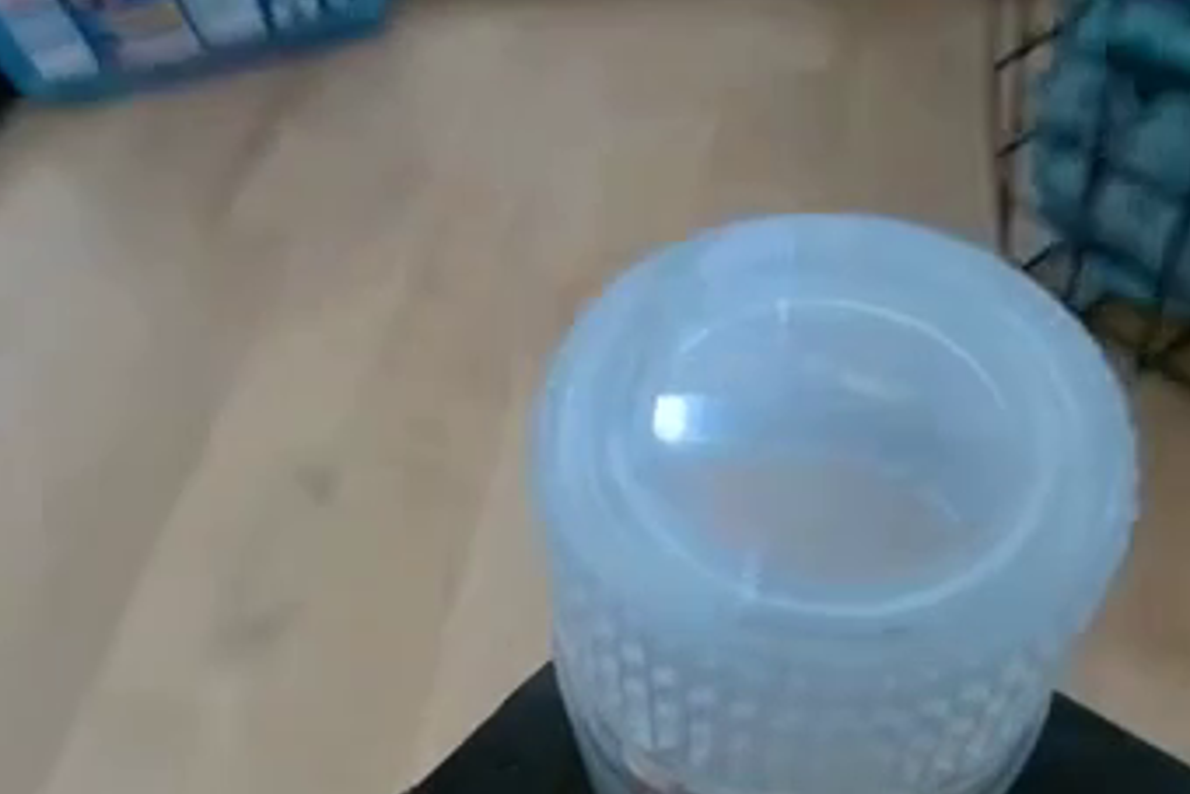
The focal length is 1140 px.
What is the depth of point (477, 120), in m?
0.43
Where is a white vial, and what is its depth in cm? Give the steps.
Position in the image: (831, 564)
Edge pixels: (551, 598), (1100, 598)
Span in pixels = 1100 - 551 = 549 px
Real span ≈ 3.0 cm
Distance from the camera = focal length · real span / span in pixels = 1140 · 3.0 / 549 = 6.2 cm
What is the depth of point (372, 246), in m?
0.40
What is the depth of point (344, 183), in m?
0.42
